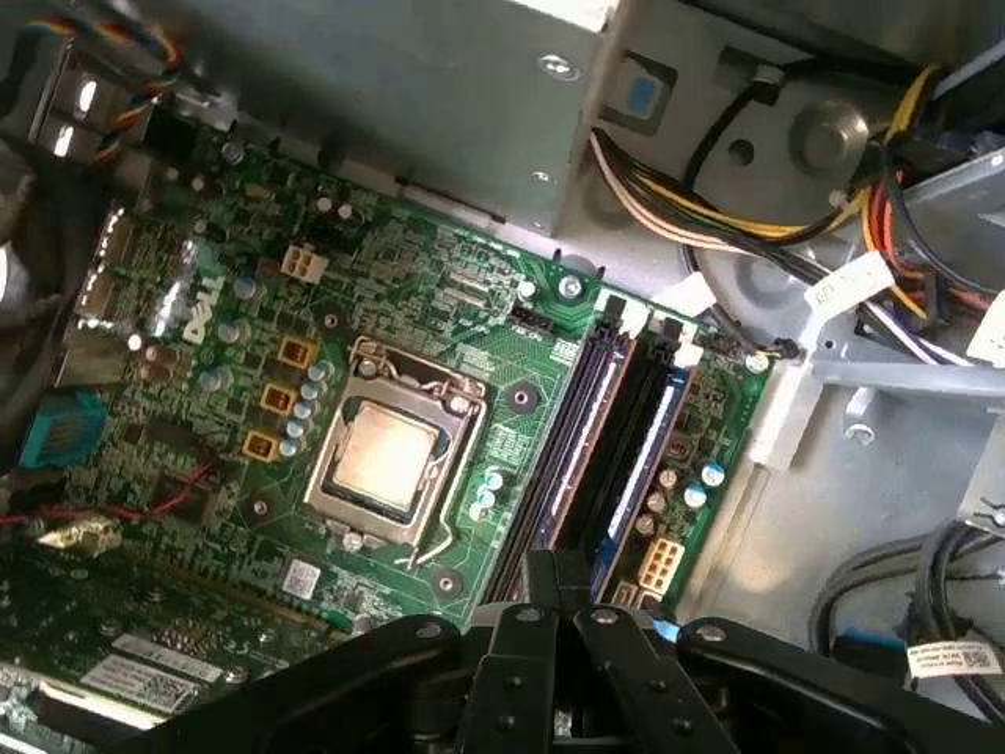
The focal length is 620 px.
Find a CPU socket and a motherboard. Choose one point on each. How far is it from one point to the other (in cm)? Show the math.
CPU socket: at (410, 415), depth ~ 22.4 cm
Motherboard: at (368, 401), depth ~ 22.4 cm
Gap in the image plane ~ 1.6 cm
Depth gap = 22.4 - 22.4 = 0.0 cm
Distance = sqrt(gap in the image plane**2 + depth gap**2) = sqrt(1.6**2 + 0.0**2) = 1.6 cm
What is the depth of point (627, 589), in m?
0.223
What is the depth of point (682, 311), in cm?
22.6
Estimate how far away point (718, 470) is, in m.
0.218
